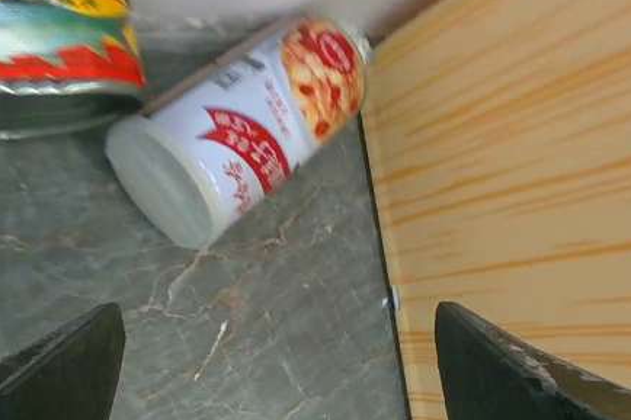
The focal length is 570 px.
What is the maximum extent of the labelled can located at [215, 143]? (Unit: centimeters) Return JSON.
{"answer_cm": 13.7}
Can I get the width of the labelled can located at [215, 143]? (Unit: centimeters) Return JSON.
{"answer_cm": 6.2}
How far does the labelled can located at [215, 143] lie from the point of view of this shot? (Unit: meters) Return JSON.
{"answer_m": 0.234}
